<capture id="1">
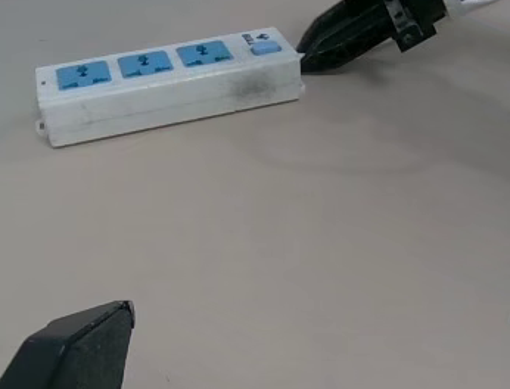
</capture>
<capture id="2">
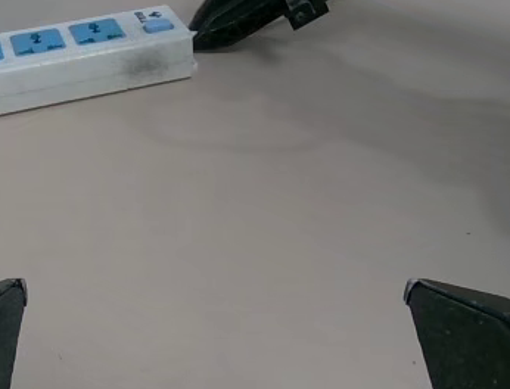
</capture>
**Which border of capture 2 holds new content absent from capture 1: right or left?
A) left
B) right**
B

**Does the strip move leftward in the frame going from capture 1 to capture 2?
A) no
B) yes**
B

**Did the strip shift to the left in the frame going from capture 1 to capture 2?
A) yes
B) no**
A

